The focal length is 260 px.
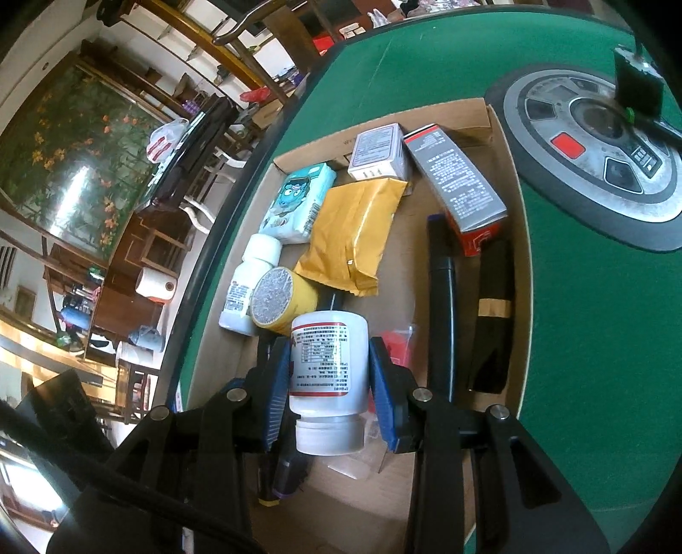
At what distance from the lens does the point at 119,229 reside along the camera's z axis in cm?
173.1

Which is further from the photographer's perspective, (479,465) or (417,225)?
(417,225)

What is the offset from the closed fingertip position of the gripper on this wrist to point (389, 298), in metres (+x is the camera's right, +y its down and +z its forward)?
(0.032, -0.028, 0.011)

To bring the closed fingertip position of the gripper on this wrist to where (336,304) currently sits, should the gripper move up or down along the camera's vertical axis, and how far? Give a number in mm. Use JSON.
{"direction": "up", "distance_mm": 23}

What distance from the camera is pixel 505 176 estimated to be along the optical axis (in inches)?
4.31

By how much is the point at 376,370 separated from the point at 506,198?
0.359 feet

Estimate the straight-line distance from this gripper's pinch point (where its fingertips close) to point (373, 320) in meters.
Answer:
0.030

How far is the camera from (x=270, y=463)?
0.123 metres

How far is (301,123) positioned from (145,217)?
2108 millimetres

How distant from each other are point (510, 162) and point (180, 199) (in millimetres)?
1435

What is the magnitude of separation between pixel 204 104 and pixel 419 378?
3.032 metres

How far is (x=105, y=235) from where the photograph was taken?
1.643 metres

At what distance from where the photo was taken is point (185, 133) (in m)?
1.233

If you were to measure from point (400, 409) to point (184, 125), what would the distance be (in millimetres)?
1812

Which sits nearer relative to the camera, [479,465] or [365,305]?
[479,465]

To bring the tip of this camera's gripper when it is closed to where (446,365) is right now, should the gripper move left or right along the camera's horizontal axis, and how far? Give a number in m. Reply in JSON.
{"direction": "right", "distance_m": 0.050}

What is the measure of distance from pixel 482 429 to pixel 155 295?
227.6 centimetres

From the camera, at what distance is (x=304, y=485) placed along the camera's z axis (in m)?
0.126

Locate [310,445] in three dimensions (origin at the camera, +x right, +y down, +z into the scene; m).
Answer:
(-0.007, 0.061, 0.085)

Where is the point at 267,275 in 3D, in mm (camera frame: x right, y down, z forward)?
(-37, -4, 160)

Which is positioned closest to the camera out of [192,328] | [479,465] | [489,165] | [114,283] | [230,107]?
[479,465]

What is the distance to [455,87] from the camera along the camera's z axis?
0.570 ft

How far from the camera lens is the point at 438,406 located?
0.068 m

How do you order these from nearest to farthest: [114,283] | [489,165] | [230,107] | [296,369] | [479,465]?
[479,465]
[296,369]
[489,165]
[230,107]
[114,283]

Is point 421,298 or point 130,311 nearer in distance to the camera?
point 421,298

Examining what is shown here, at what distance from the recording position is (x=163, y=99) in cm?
179.4

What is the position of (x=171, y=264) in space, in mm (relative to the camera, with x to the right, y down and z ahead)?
(-1385, -156, 2032)
